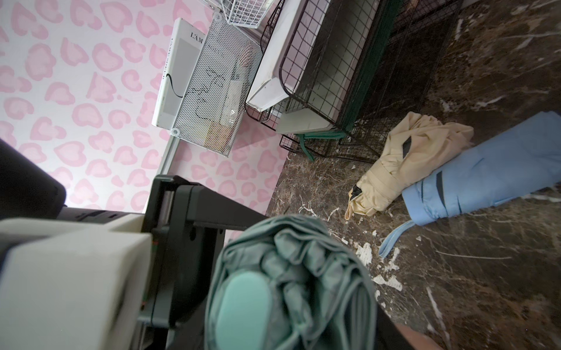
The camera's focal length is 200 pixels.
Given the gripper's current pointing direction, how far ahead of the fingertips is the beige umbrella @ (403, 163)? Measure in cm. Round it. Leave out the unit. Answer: 18
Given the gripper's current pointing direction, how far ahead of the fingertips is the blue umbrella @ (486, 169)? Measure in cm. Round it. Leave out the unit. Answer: 13
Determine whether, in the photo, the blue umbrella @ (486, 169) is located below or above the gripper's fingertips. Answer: above
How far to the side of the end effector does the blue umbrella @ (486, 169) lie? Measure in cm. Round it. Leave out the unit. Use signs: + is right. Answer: 21
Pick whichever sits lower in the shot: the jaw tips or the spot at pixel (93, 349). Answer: the spot at pixel (93, 349)
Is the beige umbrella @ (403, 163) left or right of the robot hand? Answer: right
